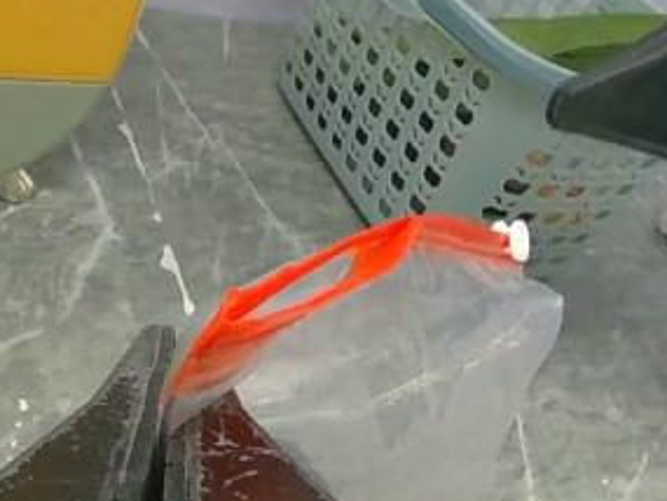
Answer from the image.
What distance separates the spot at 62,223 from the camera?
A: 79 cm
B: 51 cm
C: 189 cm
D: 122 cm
B
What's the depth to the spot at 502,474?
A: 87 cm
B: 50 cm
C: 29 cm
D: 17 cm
B
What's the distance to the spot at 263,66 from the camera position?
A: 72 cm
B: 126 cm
A
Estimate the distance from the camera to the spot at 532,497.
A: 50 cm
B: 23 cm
A
